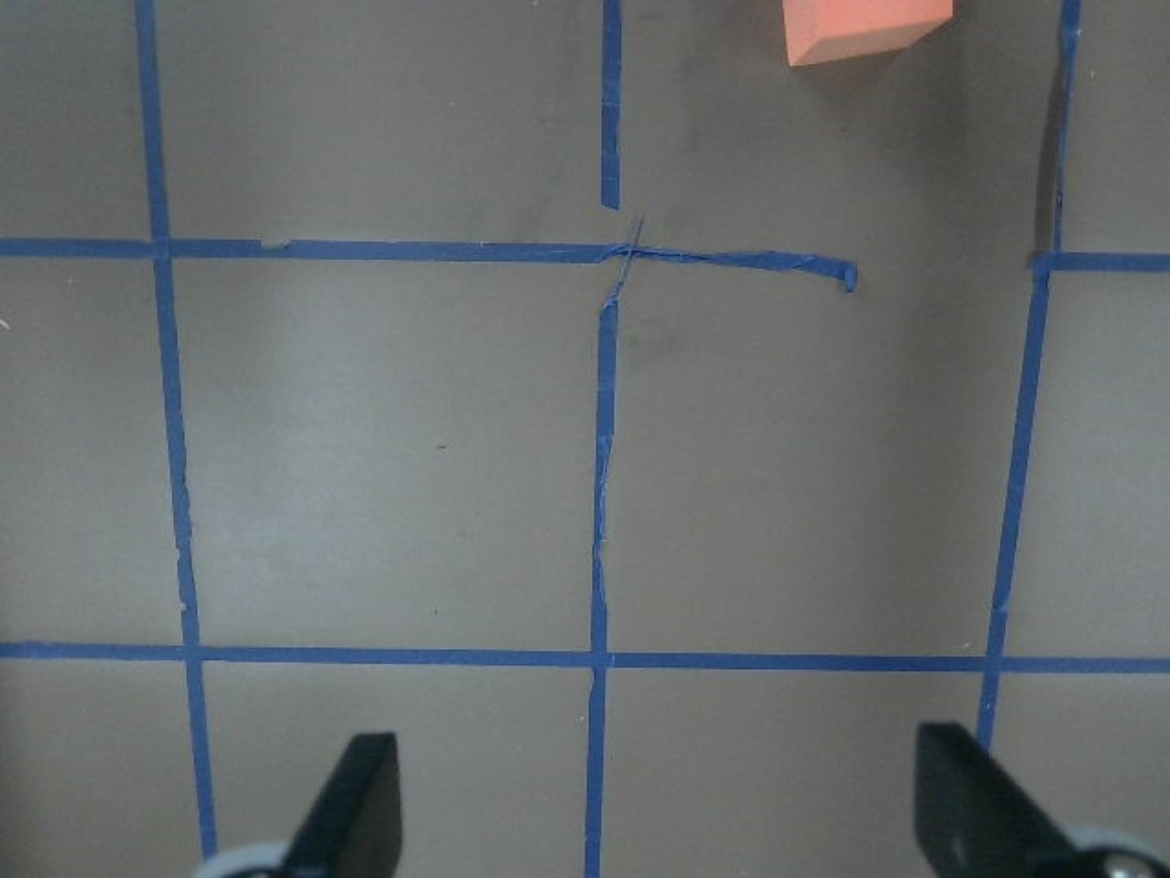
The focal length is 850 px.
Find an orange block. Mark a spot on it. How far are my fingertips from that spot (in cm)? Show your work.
Where the fingertips would meet: pixel (651, 745), depth ≈ 16.0 cm
Orange block: pixel (818, 37), depth ≈ 39.4 cm
Forward = object depth - fingertip depth = 39.4 - 16.0 = 23.4 cm
Right of the fingertips ≈ 9.5 cm
Down from the fingertips ≈ -24.4 cm
Straight-line distance = sqrt(forward^2 + right^2 + down^2) = sqrt(23.4^2 + 9.5^2 + (-24.4)^2) = 35.1 cm
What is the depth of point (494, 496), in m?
0.49
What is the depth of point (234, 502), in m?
0.49
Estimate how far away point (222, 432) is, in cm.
48.6
